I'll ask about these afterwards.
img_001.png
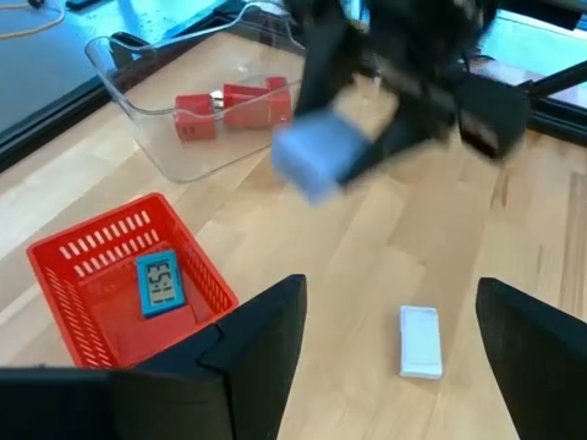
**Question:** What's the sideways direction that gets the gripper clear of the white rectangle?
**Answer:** left

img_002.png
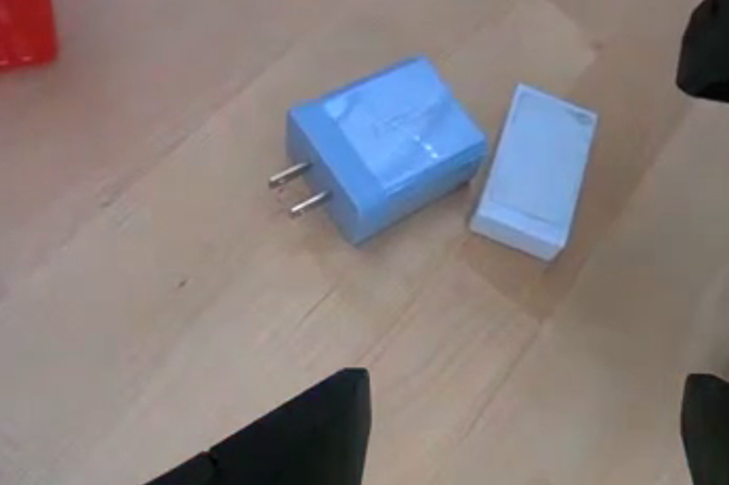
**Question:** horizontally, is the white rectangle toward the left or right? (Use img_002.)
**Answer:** right

